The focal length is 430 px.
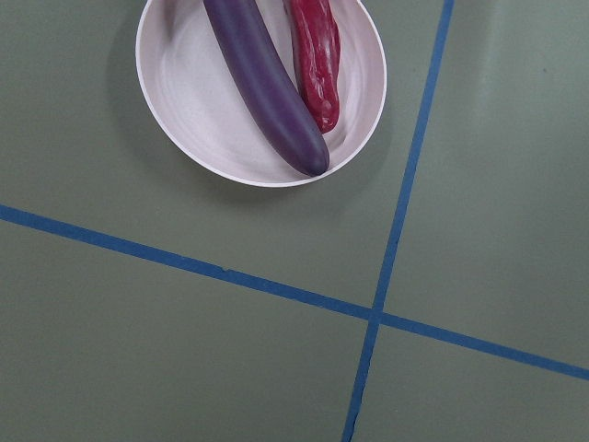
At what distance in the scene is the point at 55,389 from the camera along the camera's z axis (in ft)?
1.005

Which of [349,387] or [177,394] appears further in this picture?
[349,387]

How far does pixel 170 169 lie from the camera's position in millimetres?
338

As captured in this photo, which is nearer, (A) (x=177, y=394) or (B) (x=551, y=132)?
(A) (x=177, y=394)

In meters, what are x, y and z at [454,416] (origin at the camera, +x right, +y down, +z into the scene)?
(0.140, 0.170, 0.375)

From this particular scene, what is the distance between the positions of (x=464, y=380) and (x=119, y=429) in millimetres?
288

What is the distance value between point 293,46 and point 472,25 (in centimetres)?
19.1

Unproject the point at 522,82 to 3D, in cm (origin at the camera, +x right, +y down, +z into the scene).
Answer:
(22.6, -13.9, 42.2)

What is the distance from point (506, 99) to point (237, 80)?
0.266 m

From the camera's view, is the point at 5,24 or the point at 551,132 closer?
the point at 5,24

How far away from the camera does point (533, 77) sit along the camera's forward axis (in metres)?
0.426

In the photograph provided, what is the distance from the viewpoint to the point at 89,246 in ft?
1.049

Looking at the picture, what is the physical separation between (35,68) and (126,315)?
0.199m

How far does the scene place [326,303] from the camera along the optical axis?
1.173 feet

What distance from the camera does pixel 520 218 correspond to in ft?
1.339

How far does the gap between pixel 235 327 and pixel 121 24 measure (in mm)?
257

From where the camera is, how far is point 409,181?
1.262 feet

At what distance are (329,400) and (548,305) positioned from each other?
23.1 centimetres

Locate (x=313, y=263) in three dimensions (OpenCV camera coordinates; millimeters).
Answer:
(16, 34, 358)

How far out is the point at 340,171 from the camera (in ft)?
1.215

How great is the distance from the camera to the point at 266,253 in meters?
0.350
